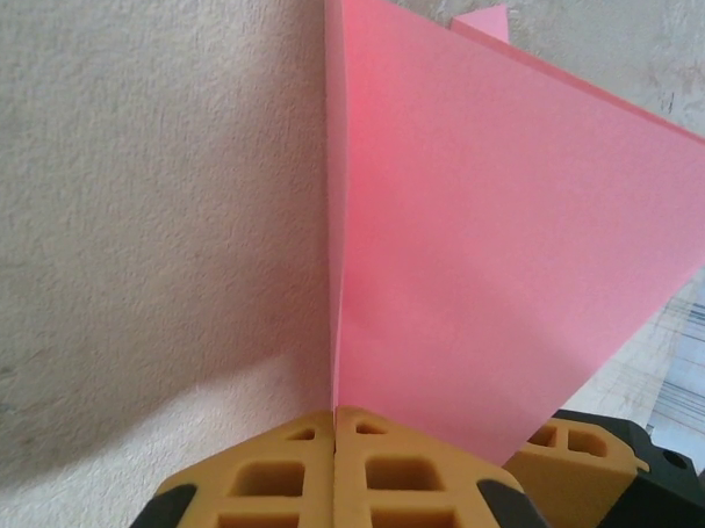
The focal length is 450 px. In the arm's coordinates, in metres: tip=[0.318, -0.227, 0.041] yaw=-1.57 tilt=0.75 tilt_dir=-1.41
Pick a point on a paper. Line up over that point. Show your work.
Paper: pixel (517, 212)
Spot straight below the gripper: (264, 377)
Gap right in the image ≈ 0.062 m
Gap up in the image ≈ 0.037 m
Image right, in the arm's axes = (cos(yaw), sin(yaw)) = (cos(-1.57), sin(-1.57)) = (0.001, -1.000)
Image up, in the arm's axes = (-sin(yaw), cos(yaw)) = (1.000, 0.001)
Move = gap right · image right + gap up · image up = 0.062 · (0.001, -1.000) + 0.037 · (1.000, 0.001) = (0.037, -0.062) m
Goal = tip + move = (0.318, -0.227) + (0.037, -0.062) = (0.355, -0.289) m
Distance to move = √(0.037² + (-0.062)²) = 0.072 m
Lined up already (within 0.02 m)? 0.072 ≥ 0.02, so no
